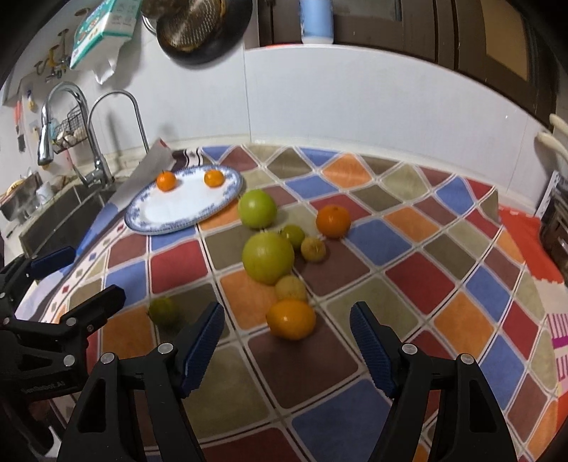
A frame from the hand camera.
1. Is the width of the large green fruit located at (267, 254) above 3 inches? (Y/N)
N.
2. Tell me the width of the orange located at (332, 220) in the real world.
1.6 inches.
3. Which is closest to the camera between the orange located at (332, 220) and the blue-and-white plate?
The orange.
